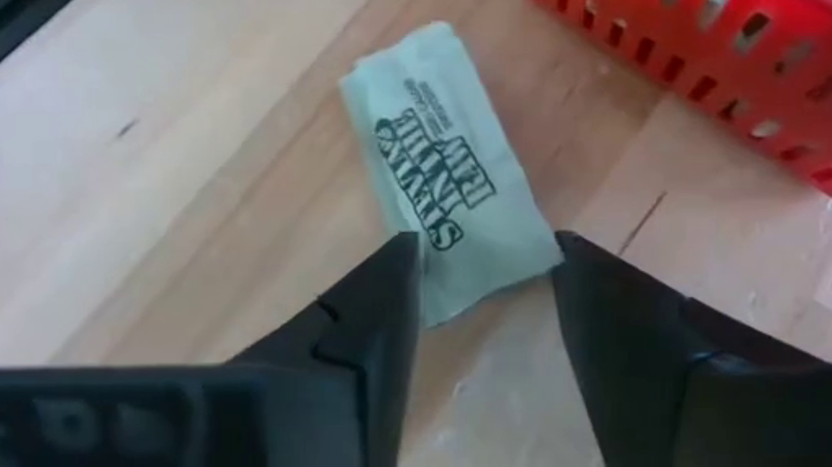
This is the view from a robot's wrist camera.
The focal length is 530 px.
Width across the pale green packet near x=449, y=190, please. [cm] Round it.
Around 3 cm across.
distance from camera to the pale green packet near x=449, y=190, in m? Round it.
0.11 m.
